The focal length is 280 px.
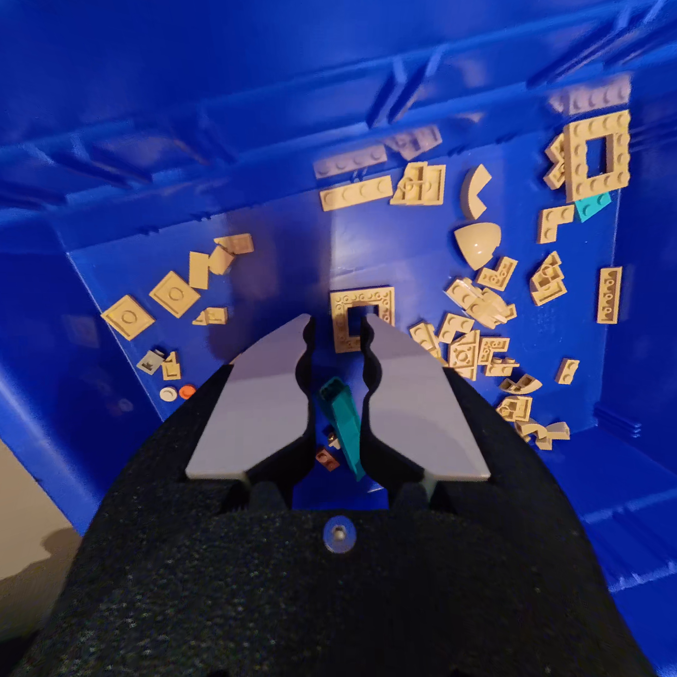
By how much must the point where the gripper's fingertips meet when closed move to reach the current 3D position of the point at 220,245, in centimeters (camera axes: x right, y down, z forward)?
(-5.3, -3.2, -1.7)

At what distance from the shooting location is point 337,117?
7.1 cm

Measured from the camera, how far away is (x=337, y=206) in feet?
0.42

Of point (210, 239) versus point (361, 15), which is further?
point (210, 239)

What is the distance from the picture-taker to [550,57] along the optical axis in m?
0.07

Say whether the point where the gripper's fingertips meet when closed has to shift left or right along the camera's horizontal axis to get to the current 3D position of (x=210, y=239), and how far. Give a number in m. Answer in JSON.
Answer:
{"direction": "left", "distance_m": 0.058}

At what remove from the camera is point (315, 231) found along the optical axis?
0.13 metres

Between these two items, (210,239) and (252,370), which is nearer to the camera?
(252,370)

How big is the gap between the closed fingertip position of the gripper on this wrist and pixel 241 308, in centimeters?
4.8

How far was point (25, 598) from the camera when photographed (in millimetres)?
187

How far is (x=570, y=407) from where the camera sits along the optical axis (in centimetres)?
18.6

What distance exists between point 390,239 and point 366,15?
0.320ft

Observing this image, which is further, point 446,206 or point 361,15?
point 446,206

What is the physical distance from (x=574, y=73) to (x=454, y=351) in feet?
0.38

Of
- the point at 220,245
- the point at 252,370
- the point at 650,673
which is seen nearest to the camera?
the point at 650,673

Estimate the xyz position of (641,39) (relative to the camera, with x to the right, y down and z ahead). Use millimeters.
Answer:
(75, -74, 70)

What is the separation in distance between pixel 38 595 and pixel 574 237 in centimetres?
39.3

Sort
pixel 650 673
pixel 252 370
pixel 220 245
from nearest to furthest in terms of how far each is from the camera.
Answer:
pixel 650 673 → pixel 252 370 → pixel 220 245

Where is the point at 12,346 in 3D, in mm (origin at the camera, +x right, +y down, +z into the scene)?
(-109, 3, 95)

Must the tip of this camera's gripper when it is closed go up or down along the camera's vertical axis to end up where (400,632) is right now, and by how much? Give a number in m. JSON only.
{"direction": "down", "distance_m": 0.051}

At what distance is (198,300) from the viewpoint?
13.6 cm

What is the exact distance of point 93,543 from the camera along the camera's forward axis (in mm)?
51

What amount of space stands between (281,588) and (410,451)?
1.47 inches

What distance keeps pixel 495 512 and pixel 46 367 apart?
148 mm

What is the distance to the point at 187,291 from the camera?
0.13 metres

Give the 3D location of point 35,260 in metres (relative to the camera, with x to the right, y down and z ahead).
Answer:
(-0.117, -0.030, 0.110)

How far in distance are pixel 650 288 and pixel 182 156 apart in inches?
8.26
